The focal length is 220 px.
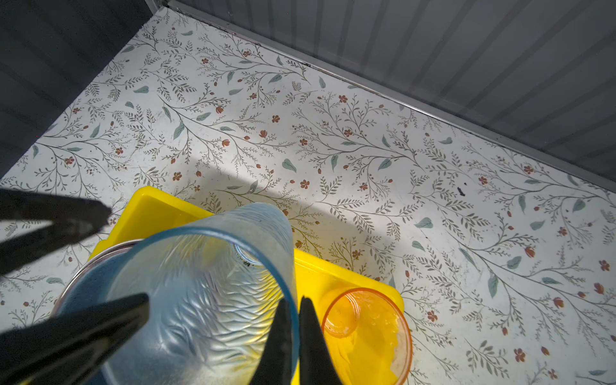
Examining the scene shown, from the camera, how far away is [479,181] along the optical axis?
0.397 m

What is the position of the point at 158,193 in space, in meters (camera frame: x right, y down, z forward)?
(-0.184, 0.008, 0.288)

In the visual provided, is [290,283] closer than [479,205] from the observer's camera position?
Yes

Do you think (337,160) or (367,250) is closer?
(367,250)

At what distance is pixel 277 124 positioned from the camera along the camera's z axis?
0.432m

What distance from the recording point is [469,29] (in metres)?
0.333

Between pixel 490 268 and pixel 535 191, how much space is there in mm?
168

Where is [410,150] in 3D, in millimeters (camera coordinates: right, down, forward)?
(219, -66, 416)

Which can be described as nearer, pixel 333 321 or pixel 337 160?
pixel 333 321

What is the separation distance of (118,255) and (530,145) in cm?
70.4

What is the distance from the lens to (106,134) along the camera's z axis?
0.423m

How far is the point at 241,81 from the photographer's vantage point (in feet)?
1.518

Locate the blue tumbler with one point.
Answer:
[206, 293]

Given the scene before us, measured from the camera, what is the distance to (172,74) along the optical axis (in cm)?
46.8

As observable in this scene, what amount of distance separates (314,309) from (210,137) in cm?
40.5

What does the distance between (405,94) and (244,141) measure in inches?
14.28

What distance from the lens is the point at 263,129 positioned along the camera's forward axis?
0.429 m

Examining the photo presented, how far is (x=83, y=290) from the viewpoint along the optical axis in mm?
208
